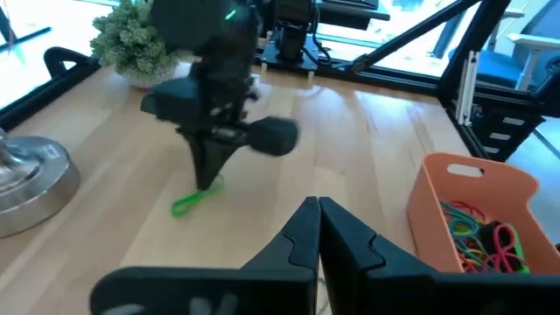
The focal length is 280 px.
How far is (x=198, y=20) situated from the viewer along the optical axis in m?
0.22

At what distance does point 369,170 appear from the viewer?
43.0 centimetres

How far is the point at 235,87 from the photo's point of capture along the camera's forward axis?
29.5 cm

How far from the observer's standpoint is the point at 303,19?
1.836 feet

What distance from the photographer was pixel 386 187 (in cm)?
40.7

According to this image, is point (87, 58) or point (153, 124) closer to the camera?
point (153, 124)

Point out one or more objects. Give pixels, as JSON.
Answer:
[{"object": "band", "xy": [194, 201]}]

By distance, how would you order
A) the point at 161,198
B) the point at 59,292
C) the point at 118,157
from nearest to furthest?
the point at 59,292, the point at 161,198, the point at 118,157

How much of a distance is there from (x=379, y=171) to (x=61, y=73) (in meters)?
0.57

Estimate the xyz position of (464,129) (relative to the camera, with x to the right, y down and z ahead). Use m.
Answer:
(0.358, -0.062, 0.554)

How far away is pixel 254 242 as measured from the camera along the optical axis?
31.4cm

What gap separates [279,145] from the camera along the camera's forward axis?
0.29 metres

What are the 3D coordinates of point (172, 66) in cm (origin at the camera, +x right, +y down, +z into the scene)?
(-19.0, -16.4, 48.7)

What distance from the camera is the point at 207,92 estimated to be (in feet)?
0.86

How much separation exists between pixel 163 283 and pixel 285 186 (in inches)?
13.72

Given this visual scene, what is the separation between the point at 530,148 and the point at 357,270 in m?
2.80

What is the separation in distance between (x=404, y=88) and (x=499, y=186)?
1.165ft

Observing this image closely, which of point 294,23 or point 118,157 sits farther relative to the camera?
point 294,23
